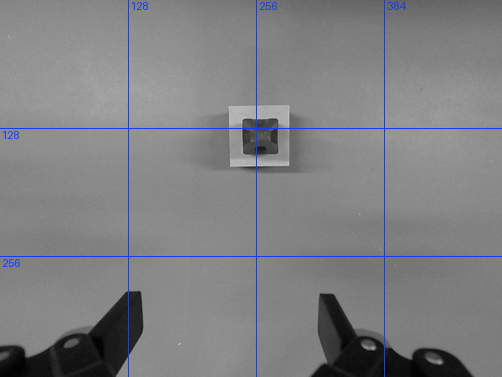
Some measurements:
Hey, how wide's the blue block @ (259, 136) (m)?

0.051

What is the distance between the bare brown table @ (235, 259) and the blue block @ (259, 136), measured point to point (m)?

0.252

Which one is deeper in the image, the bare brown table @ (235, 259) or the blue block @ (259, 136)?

bare brown table

